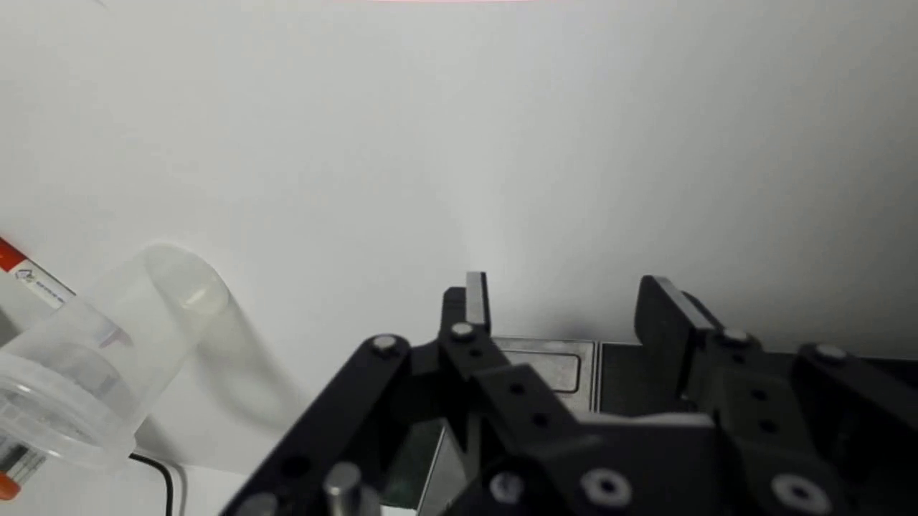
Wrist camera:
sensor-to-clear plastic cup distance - 26.9 cm
